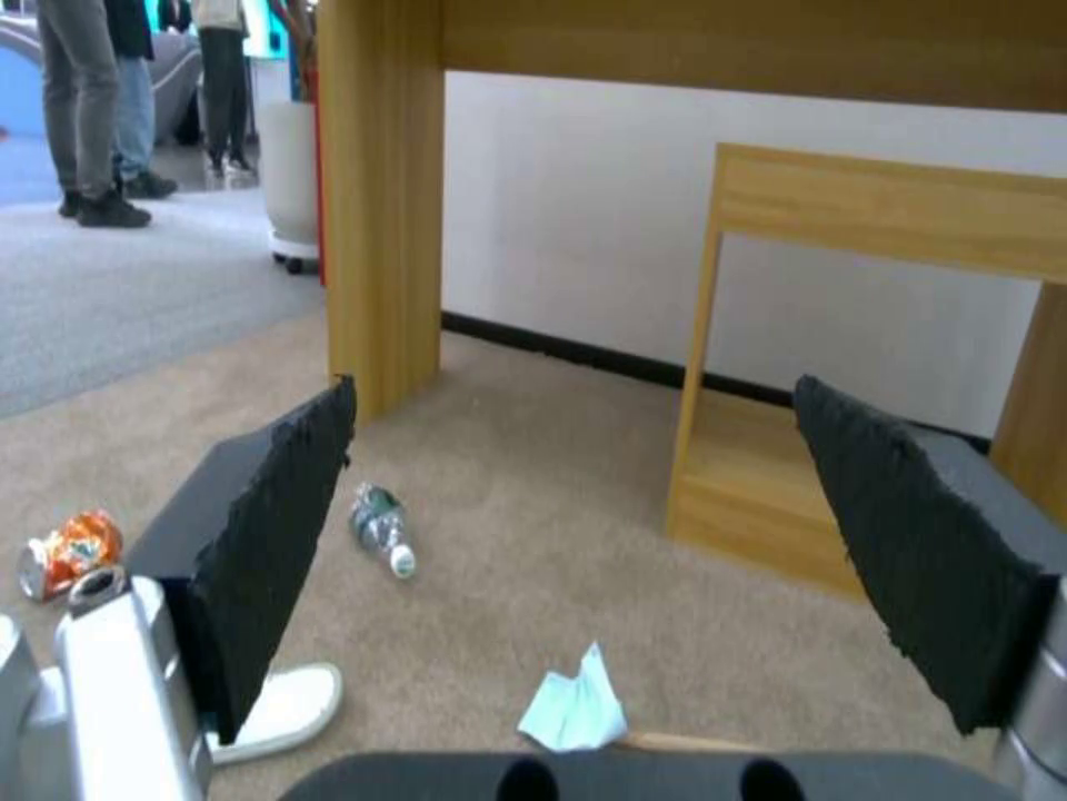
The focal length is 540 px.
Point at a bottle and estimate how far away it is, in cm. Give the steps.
Location: (376, 521)
Endpoints: (356, 537), (404, 525)
Apparent size = sqrt((404 - 356)^2 + (537 - 525)^2) = 49 px
Physical size ≈ 7.6 cm
Depth = focal length * physical size / apparent size = 540 * 7.6 / 49 = 83.8 cm
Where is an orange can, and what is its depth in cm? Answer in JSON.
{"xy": [87, 543], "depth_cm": 70.0}
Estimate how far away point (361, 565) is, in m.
0.779
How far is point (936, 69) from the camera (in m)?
0.899
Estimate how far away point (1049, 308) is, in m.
0.871
